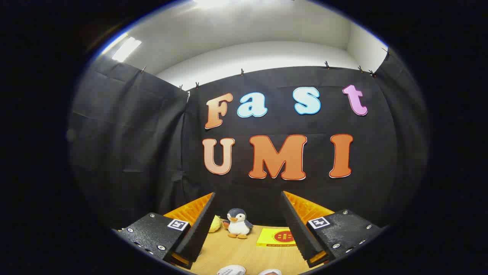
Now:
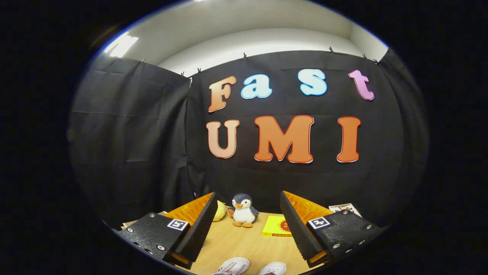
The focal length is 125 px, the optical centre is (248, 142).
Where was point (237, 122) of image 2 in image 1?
[232, 140]
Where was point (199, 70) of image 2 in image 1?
[197, 84]
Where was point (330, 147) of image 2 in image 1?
[323, 164]
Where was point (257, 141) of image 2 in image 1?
[252, 159]
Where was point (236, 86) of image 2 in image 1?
[233, 104]
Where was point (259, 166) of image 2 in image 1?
[253, 183]
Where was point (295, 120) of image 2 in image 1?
[289, 139]
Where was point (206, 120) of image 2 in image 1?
[202, 137]
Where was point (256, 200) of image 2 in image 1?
[250, 215]
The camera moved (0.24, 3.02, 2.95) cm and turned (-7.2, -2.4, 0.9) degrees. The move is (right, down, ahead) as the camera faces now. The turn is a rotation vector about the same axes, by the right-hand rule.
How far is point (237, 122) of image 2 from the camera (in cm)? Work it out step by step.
In image 1: (232, 140)
Lens distortion: small
Corrected for the turn = (232, 140) rotated by (7.2, 2.4, -0.9) degrees = (237, 124)
Shift in y = 124 - 122 = 2 px, too small to triangulate
Depth ~ 89.5 cm
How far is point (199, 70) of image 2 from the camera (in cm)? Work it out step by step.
In image 1: (197, 84)
Lens distortion: too large to triangulate
Depth ~ 124.2 cm
